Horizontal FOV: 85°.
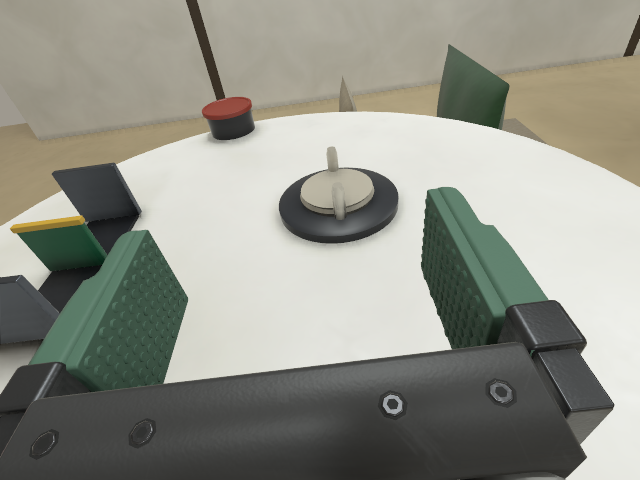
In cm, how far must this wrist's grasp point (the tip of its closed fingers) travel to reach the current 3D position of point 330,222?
32.4

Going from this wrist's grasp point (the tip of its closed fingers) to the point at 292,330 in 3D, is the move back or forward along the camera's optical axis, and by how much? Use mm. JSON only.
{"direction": "forward", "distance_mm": 223}

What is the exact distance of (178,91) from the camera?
9.176 feet

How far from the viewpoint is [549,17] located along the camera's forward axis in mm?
2593

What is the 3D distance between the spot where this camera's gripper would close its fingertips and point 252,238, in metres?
0.352

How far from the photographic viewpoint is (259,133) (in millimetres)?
739

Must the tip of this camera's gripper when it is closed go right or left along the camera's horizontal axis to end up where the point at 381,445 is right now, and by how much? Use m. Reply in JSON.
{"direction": "right", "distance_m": 0.019}

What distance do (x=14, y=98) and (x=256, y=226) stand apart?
3.426 m

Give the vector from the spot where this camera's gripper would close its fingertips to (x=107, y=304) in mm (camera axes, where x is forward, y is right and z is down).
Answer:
(-35, -48, 14)

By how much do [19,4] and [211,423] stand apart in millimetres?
3482

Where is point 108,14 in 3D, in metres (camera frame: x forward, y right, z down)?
(2.446, -1.470, -1.567)

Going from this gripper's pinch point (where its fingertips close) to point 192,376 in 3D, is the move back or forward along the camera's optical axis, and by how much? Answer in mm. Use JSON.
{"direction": "forward", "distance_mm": 197}

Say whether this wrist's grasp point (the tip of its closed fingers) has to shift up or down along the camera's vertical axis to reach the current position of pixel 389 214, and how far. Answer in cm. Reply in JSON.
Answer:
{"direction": "up", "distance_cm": 3.7}

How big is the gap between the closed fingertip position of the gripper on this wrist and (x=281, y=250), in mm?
320

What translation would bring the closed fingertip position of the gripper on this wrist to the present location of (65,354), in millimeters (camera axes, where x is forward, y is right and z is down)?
(-47, -51, 24)

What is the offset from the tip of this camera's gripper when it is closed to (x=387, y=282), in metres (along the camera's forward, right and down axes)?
(0.255, 0.083, 0.043)

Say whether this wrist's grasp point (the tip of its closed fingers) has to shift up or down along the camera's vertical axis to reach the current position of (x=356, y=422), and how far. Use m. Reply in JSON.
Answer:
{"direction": "down", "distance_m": 0.026}

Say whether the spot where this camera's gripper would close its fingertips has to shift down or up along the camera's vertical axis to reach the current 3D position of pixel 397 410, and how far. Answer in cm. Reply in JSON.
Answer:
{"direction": "down", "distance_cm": 2.4}

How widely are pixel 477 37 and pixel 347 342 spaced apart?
306.1 cm

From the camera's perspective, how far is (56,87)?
2.733 metres
